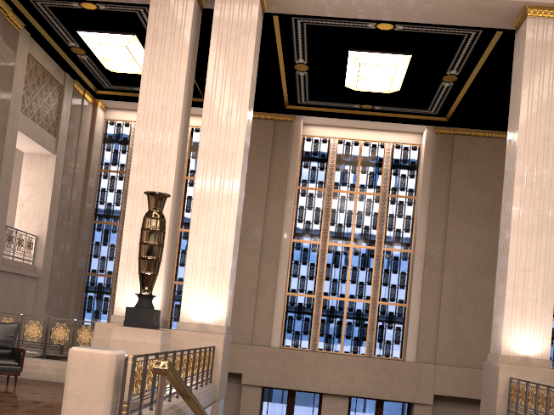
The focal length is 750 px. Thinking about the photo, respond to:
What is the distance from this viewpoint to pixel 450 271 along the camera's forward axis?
17.7 metres

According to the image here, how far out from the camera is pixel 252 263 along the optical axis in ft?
59.0

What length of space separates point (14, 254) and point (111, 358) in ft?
37.3

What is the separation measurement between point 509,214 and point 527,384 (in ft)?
9.17

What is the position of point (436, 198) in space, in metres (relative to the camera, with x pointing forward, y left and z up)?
(18.04, -3.80, 0.21)

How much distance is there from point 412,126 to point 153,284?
1029cm

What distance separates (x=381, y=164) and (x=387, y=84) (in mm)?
3638

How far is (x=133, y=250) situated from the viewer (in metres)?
11.4

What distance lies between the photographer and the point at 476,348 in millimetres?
17368

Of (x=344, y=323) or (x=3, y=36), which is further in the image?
(x=344, y=323)

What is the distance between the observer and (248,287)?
704 inches

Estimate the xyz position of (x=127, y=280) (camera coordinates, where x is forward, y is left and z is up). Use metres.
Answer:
(11.29, 2.28, -1.11)

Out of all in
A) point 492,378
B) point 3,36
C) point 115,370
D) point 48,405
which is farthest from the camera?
point 3,36

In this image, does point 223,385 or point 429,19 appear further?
point 429,19

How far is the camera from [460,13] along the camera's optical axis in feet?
39.8

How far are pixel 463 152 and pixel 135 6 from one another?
868cm

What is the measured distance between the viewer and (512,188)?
11.3m

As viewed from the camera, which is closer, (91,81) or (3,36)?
(3,36)

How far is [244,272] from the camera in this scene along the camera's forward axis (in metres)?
17.9

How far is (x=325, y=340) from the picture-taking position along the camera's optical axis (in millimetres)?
18217

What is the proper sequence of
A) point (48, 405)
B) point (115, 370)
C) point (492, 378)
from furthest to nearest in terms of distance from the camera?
point (492, 378) > point (48, 405) > point (115, 370)

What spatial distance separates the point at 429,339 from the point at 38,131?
9.91 meters

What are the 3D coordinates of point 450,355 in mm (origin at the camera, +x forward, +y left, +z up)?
(17370, -4066, -3460)
